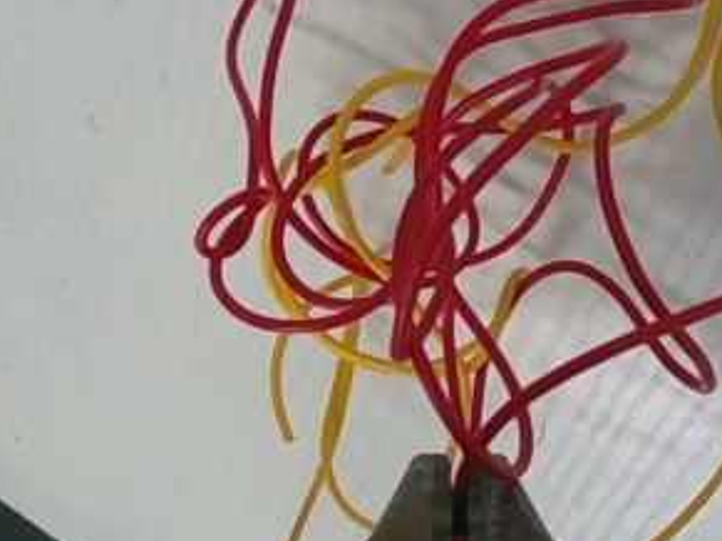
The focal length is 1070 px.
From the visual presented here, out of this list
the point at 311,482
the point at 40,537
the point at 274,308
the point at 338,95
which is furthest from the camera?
the point at 40,537

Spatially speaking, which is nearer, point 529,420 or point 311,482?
point 529,420

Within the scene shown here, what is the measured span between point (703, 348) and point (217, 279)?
10.9 centimetres

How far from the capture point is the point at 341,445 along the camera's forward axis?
25.4cm

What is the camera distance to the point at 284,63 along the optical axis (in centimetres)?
20.4

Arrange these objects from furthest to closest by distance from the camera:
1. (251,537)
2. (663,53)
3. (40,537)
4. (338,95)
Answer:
(40,537) > (251,537) > (338,95) > (663,53)

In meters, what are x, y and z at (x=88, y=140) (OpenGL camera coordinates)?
(-0.059, 0.028, -0.245)

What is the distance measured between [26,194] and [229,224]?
62mm

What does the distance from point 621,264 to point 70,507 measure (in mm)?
221

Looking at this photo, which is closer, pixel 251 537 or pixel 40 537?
pixel 251 537

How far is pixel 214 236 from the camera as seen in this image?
0.785ft

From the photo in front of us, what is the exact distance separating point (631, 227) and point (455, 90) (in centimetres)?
3.8

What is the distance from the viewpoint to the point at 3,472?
1.160ft

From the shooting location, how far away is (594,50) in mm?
168

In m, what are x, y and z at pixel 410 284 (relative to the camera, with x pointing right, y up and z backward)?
(0.008, -0.002, -0.169)

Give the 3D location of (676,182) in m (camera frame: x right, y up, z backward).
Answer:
(0.052, 0.014, -0.172)

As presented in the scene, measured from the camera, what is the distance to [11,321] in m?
0.302

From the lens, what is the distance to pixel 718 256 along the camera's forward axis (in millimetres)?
175

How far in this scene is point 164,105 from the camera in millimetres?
227

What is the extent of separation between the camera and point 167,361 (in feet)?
0.896

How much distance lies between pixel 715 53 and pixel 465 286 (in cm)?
7.0

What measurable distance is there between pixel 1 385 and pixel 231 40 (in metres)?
0.161

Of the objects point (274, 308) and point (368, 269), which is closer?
point (368, 269)
